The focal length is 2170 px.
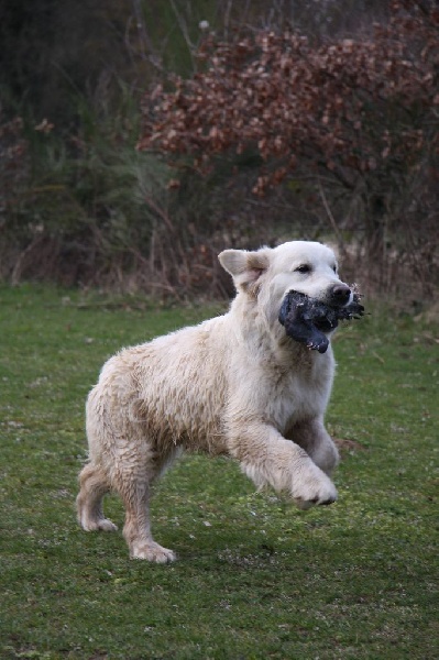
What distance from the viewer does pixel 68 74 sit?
173 ft

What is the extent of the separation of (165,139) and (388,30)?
4.95 meters

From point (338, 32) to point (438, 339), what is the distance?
846 cm

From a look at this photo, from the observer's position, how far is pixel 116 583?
12102mm

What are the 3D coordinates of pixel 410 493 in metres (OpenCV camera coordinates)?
(1.49, 1.27, 16.91)

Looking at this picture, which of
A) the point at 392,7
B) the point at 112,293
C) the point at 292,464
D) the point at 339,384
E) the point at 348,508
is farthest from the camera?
the point at 112,293

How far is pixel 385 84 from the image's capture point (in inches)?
1278

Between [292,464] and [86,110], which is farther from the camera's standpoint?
[86,110]

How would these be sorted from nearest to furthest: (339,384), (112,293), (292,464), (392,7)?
1. (292,464)
2. (339,384)
3. (392,7)
4. (112,293)

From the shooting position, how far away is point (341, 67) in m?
32.4

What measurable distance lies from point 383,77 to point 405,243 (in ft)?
8.46

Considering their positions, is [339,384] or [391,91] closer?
[339,384]

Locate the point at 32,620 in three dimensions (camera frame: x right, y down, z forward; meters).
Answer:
(-0.93, 1.44, 10.77)

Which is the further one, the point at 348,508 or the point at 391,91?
the point at 391,91

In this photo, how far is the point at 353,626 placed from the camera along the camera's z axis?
1102 centimetres

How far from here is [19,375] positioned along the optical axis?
83.8 feet

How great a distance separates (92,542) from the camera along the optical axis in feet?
44.8

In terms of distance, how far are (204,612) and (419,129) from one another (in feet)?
73.1

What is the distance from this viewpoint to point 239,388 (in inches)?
499

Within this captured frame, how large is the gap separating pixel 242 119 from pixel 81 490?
20625mm

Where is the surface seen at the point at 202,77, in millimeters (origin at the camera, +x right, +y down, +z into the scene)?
(-272, -4159, 35781)

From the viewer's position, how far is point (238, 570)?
1280cm

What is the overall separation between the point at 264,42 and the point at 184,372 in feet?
67.7
